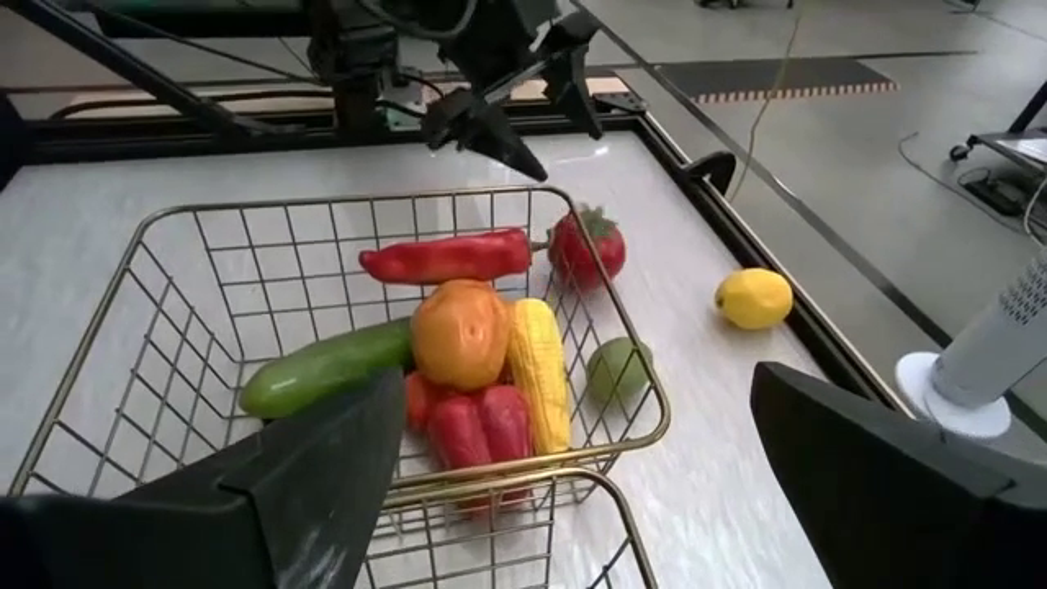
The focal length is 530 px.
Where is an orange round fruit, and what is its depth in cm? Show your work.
Location: (462, 332)
Edge pixels: (461, 280), (461, 390)
Apparent span = 390 - 280 = 110 px
Real span: about 7.3 cm
Depth = focal length * real span / apparent span = 530 * 7.3 / 110 = 35.2 cm
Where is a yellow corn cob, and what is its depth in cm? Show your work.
Location: (537, 368)
Edge pixels: (512, 379), (565, 373)
Apparent span = sqrt((565 - 512)^2 + (379 - 373)^2) = 53 px
Real span: about 3.7 cm
Depth = focal length * real span / apparent span = 530 * 3.7 / 53 = 37.0 cm
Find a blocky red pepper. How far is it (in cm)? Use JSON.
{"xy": [485, 427], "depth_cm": 31.5}
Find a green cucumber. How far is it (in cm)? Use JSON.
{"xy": [324, 368], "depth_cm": 34.7}
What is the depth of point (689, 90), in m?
3.05
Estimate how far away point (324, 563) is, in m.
0.07
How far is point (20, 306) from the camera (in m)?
0.43
